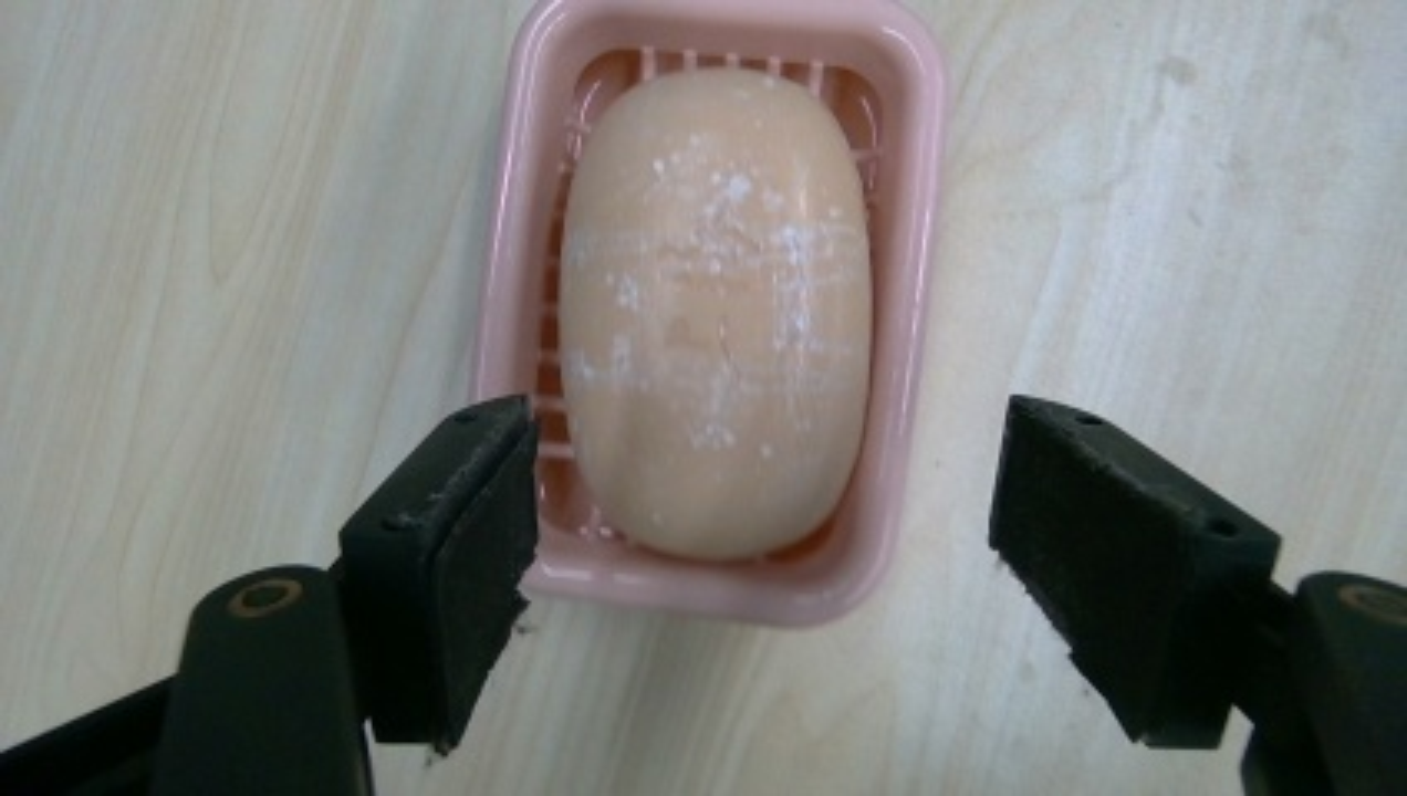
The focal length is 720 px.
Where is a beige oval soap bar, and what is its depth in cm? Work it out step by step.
Pixel: (715, 247)
Endpoints: (716, 71), (716, 558)
Span in pixels = 558 - 71 = 487 px
True span ~ 8.8 cm
Distance = focal length * true span / span in pixels = 720 * 8.8 / 487 = 13.0 cm
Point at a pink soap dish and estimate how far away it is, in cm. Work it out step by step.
Pixel: (851, 48)
Endpoints: (484, 270), (919, 323)
Span in pixels = sqrt((919 - 484)**2 + (323 - 270)**2) = 438 px
True span ~ 8.5 cm
Distance = focal length * true span / span in pixels = 720 * 8.5 / 438 = 14.0 cm
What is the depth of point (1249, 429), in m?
0.161
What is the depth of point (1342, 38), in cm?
15.9
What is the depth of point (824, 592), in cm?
13.5
